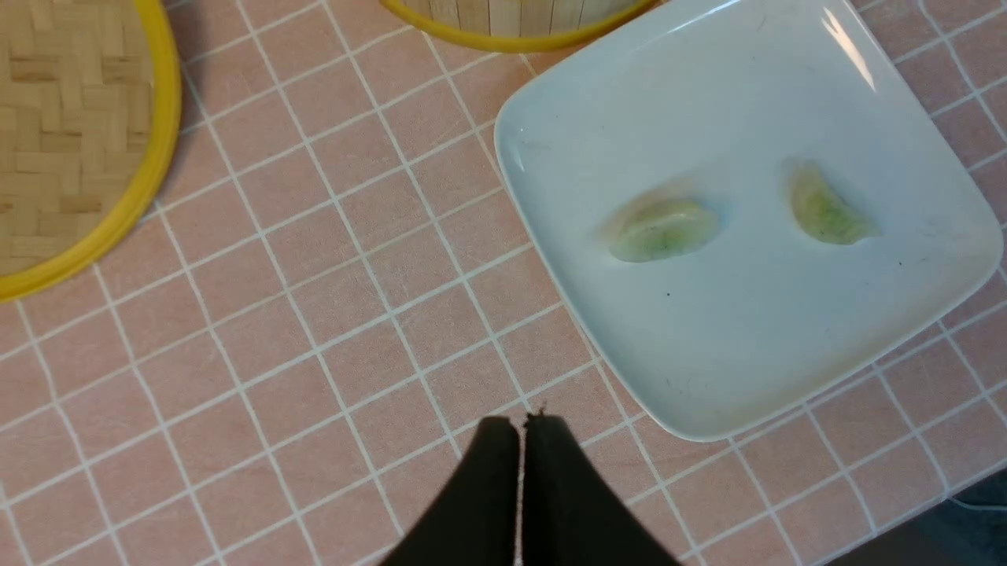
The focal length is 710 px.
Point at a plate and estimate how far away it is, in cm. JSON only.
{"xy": [732, 87], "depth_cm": 43.5}
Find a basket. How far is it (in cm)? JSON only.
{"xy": [512, 26], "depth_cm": 40.9}
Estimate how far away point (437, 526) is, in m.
0.080
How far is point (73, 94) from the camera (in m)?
0.418
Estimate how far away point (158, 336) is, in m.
0.413
